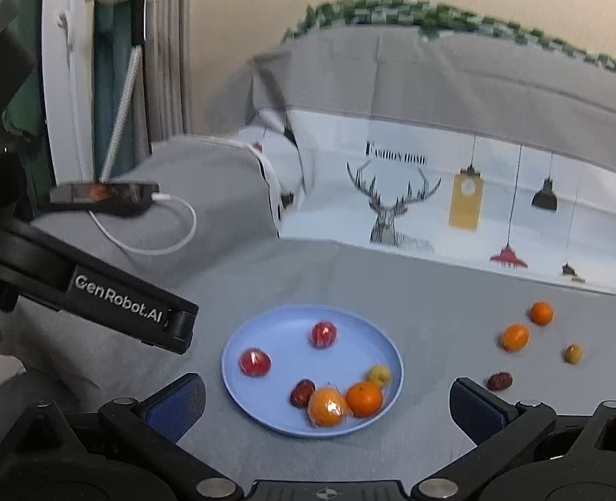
For my depth test, please say which of the wrapped orange near (327, 407) and the green fruit near (572, 353) is the farther object. The green fruit
So how far away from us is the point at (531, 63) in this picture, in centimeters? 61.4 centimeters
Let me check the distance from the blue plate near (276, 345) to the yellow-green fruit near (378, 374). (Unit: centimeters) 12.8 centimeters
How far does the camera sit from the dark date near (303, 392), in centimeters? 36.5 centimeters
Distance of the blue plate near (276, 345) from camera < 18 centimeters? Return a boolean. False
Estimate how far from the lens the yellow-green fruit near (378, 374) is. (Unit: centimeters) 38.9 centimeters
Distance from camera: which is greater, the point at (146, 387) or the point at (600, 340)? The point at (600, 340)
is the point at (192, 94) more distant from the lens than the point at (522, 159)
Return a boolean. True
